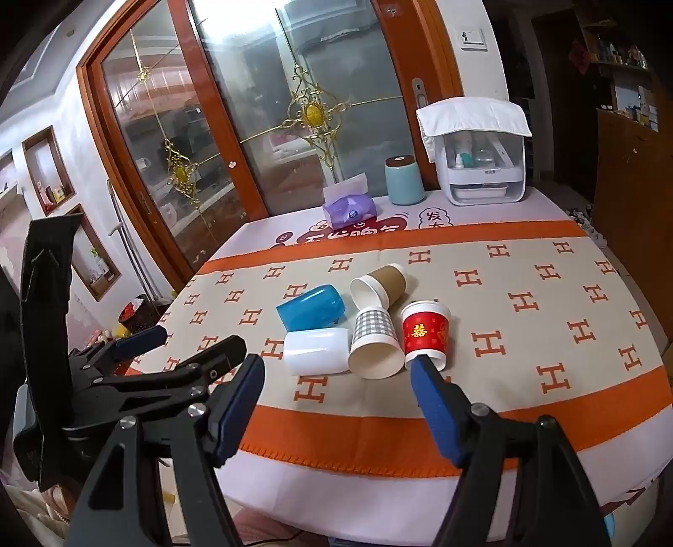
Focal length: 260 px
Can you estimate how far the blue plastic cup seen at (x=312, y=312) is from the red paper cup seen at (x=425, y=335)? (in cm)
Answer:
About 18.2 cm
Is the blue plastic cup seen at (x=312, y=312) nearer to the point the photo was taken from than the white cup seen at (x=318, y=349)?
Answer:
Nope
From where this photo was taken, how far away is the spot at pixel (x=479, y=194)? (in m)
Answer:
About 0.589 m
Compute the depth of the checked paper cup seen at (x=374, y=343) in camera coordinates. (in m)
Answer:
About 0.294 m
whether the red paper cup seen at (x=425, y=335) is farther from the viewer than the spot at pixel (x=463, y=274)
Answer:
Nope
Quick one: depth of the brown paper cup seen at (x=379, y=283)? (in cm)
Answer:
About 38.4 cm
